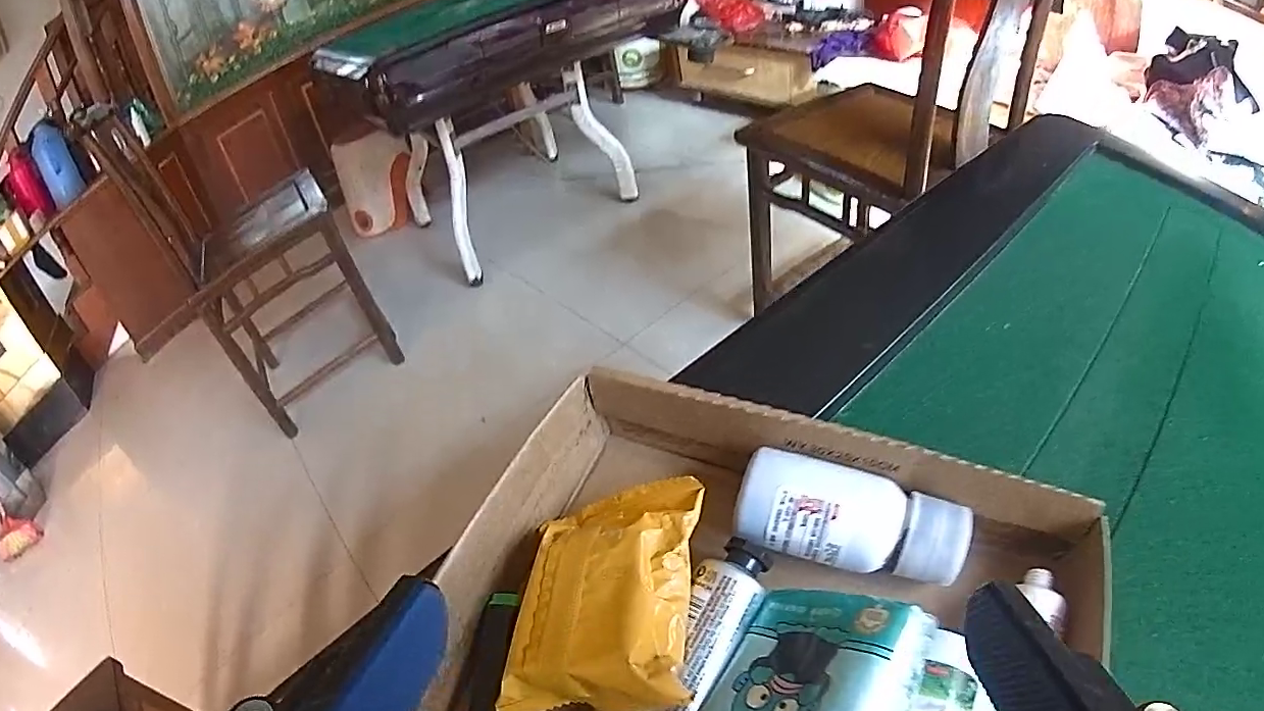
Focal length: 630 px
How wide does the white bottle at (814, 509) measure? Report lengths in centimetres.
about 3.2 cm
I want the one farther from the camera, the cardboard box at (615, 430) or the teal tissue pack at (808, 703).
the cardboard box
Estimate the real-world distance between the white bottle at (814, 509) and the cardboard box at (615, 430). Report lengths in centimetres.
about 9.5 cm
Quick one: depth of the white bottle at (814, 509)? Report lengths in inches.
about 7.6 in
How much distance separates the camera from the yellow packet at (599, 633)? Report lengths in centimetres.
about 15.8 cm
